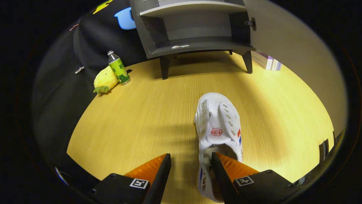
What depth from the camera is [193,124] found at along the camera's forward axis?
0.844ft

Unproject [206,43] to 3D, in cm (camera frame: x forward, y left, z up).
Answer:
(32.7, -8.6, 24.5)

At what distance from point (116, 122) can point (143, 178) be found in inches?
12.72

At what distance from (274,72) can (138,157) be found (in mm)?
622

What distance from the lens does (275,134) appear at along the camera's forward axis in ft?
0.563

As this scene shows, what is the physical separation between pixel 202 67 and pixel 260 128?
378mm

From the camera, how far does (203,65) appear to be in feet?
1.578

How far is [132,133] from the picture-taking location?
282mm

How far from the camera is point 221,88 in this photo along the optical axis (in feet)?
1.084

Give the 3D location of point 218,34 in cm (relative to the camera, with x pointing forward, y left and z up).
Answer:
(42.9, -17.6, 40.4)

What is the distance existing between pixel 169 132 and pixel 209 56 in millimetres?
527

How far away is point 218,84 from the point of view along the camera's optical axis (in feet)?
1.147

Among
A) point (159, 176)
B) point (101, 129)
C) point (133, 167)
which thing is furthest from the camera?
point (101, 129)

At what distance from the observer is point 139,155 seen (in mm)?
224

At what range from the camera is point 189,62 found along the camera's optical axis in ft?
1.760

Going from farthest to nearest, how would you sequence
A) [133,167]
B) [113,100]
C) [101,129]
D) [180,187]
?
[113,100], [101,129], [133,167], [180,187]

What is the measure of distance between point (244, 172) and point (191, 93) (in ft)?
0.979

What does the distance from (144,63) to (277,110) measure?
0.790 m

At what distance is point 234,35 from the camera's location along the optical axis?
0.383m

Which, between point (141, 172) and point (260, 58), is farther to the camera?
point (260, 58)

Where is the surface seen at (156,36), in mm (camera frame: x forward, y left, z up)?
(364, 109, 316)

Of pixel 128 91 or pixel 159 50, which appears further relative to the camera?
pixel 128 91
